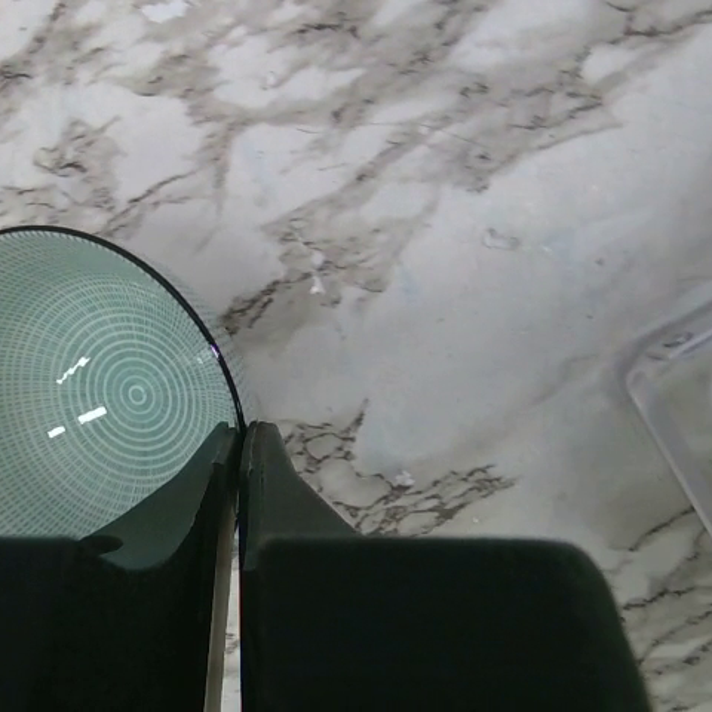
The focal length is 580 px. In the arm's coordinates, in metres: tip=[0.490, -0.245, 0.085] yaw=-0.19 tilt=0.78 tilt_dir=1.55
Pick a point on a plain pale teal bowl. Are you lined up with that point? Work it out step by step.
Plain pale teal bowl: pixel (64, 377)
Where the gripper would land if lowered vertically: (280, 395)
Gap right in the picture ≈ -0.072 m
Gap up in the picture ≈ 0.009 m
Picture right, in the arm's axes = (cos(yaw), sin(yaw)) = (cos(-0.19), sin(-0.19)) = (0.982, -0.189)
Picture up, in the arm's axes = (-sin(yaw), cos(yaw)) = (0.189, 0.982)
Move = gap right × picture right + gap up × picture up = -0.072 × (0.982, -0.189) + 0.009 × (0.189, 0.982) = (-0.069, 0.022) m
Target = tip + move = (0.490, -0.245) + (-0.069, 0.022) = (0.421, -0.223) m
Distance to move = √((-0.069)² + 0.022²) = 0.072 m
Lined up (within 0.02 m)? 0.072 ≥ 0.02, so no
